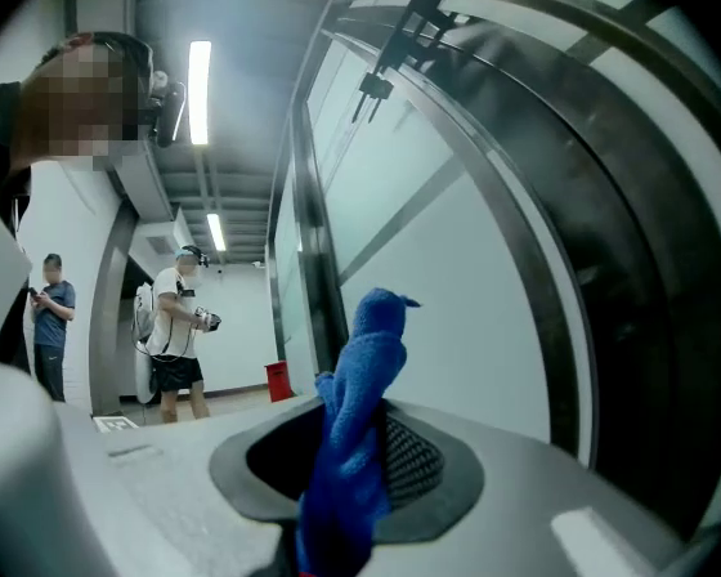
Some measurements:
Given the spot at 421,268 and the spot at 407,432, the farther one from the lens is the spot at 421,268.
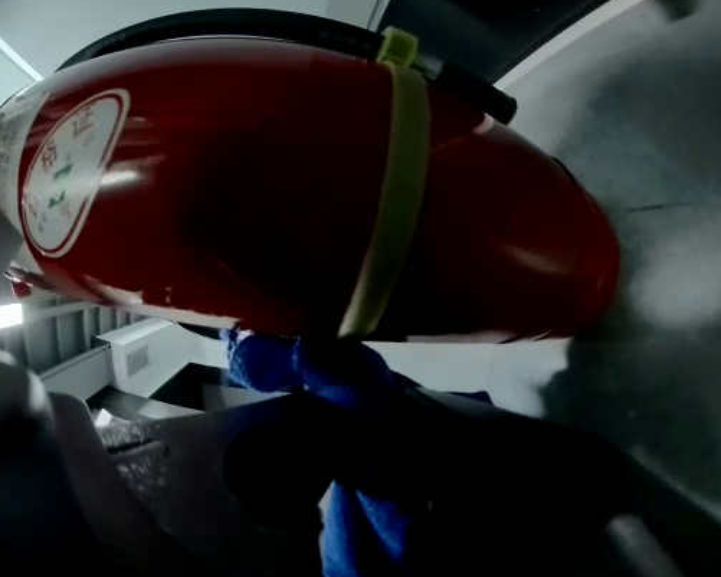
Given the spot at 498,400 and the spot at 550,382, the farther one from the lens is the spot at 498,400.
